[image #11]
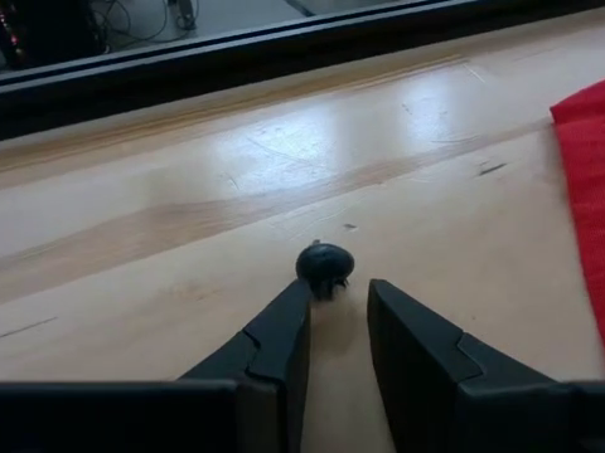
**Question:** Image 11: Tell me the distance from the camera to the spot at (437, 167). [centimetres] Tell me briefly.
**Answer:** 15.7 cm, roughly.

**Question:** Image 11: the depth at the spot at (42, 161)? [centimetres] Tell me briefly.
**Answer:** 16.8 cm or so.

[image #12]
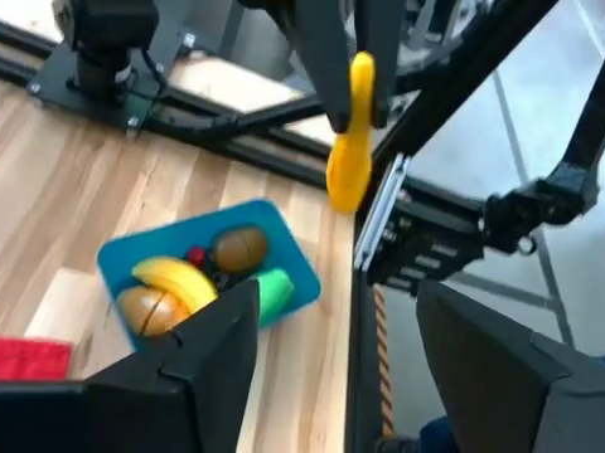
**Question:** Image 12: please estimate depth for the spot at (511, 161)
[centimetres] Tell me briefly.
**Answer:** Somewhere near 256.8 cm.

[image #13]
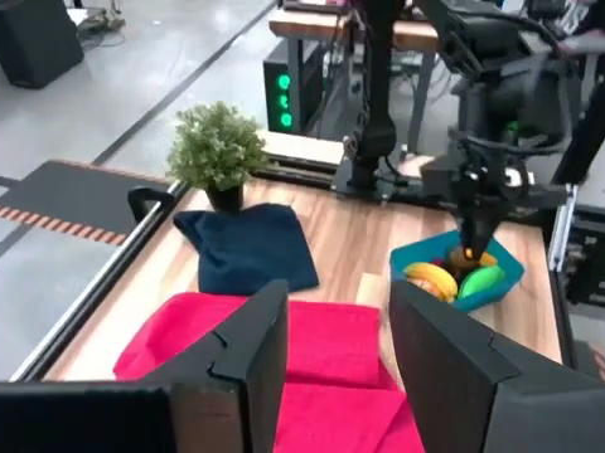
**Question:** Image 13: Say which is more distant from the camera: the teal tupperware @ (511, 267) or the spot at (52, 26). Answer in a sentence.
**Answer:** The spot at (52, 26), it's more distant.

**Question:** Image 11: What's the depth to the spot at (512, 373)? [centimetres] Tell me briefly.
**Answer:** 6.0 cm.

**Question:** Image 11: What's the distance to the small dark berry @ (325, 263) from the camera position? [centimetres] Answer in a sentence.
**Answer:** It's 11.0 cm away.

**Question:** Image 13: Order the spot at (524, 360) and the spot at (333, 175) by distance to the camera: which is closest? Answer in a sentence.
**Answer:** The spot at (524, 360) is nearer.

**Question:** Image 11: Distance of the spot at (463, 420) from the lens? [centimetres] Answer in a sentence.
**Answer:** I'd estimate 5.6 cm.

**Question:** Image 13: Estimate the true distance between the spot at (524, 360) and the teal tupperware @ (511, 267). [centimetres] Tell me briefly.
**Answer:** ~66.0 cm

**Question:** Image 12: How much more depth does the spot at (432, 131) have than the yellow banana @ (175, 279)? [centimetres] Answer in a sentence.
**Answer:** The spot at (432, 131) is 7.7 cm farther back.

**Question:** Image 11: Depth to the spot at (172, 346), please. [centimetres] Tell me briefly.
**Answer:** Estimated at 10.6 cm.

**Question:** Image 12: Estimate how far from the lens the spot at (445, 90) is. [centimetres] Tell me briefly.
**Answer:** Maybe 42.1 cm.

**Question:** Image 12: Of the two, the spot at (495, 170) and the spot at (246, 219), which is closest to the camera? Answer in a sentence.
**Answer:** Pretty sure it's the spot at (246, 219).

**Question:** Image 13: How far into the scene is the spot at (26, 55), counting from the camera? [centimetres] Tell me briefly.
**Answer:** 293.5 cm, roughly.

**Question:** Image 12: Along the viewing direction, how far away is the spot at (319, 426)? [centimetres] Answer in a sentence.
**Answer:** The spot at (319, 426) sits about 41.2 cm away.

